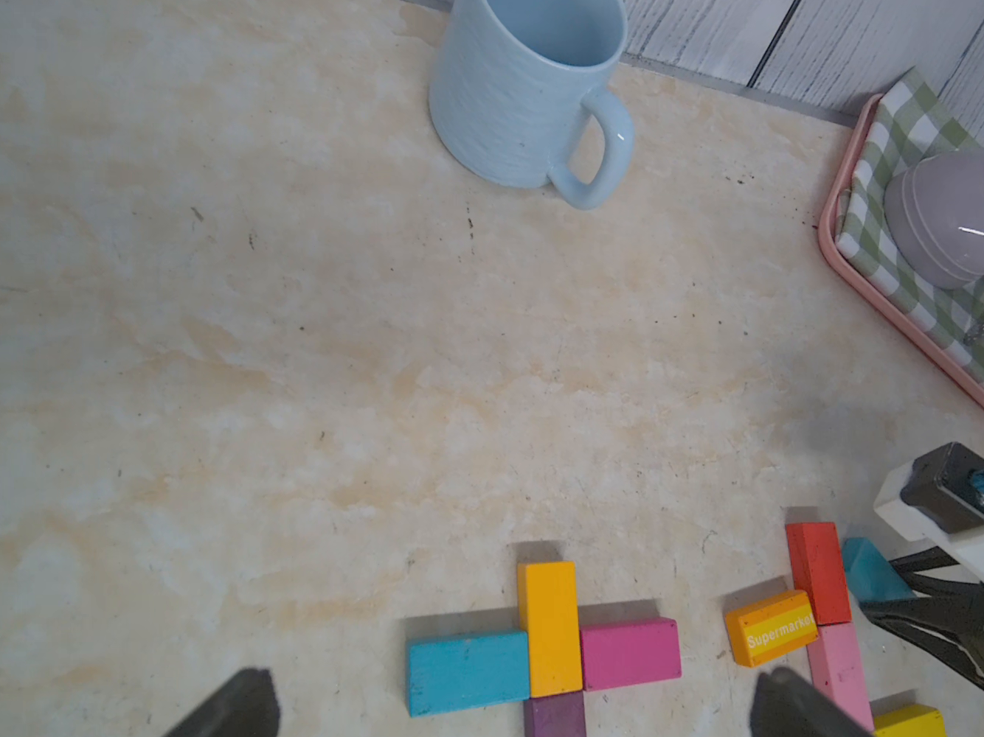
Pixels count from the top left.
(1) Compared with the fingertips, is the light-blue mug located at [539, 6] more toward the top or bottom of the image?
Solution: top
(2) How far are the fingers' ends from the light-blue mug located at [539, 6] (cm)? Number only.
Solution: 34.1
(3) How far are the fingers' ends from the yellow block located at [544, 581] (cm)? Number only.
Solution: 17.2
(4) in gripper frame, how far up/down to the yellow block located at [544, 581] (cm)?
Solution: 11.0 down
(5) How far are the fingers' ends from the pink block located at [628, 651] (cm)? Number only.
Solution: 20.0
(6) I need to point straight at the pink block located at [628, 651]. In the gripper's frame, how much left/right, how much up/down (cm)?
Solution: 7.0 right / 14.6 down
